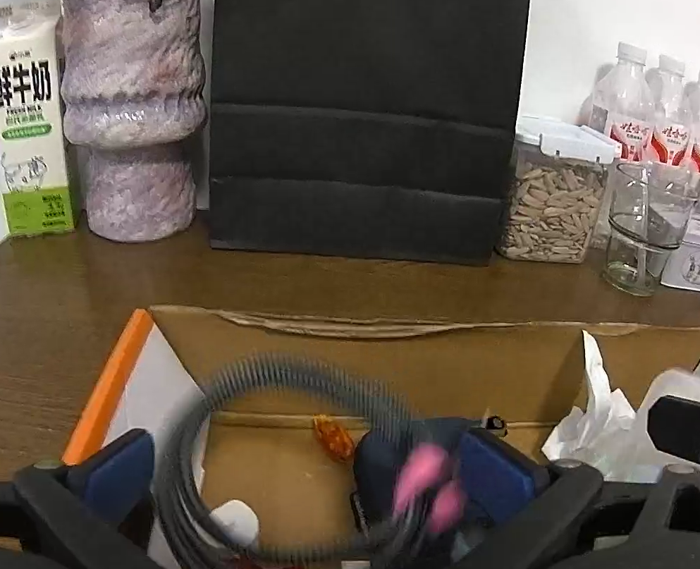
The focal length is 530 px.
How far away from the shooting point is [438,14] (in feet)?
1.237

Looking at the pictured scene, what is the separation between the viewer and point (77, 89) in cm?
37.9

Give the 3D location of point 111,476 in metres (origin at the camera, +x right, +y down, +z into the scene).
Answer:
(-0.055, 0.045, 0.108)

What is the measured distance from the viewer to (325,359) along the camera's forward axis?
0.255 metres

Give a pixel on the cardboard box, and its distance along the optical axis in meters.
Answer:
(426, 340), 0.254 meters

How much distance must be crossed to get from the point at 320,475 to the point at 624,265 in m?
0.372

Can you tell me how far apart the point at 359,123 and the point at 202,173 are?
0.569ft

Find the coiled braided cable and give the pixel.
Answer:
(299, 382)

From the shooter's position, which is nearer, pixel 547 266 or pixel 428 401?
pixel 428 401

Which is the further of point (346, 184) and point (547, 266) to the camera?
point (547, 266)

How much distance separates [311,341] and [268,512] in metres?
0.084

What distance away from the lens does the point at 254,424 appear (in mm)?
269

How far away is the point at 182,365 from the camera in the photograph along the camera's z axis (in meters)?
0.252

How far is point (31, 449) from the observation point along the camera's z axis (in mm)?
236

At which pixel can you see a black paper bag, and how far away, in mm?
[369,72], 401 mm

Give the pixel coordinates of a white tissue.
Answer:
[595, 417]

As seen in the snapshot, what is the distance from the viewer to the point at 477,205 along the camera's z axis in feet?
1.467

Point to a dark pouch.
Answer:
[383,454]

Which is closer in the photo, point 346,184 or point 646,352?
point 646,352

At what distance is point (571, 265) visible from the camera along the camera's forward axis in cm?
49.4

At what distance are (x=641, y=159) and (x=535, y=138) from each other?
6.49 inches

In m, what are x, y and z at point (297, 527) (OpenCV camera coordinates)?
(-0.022, 0.109, 0.218)
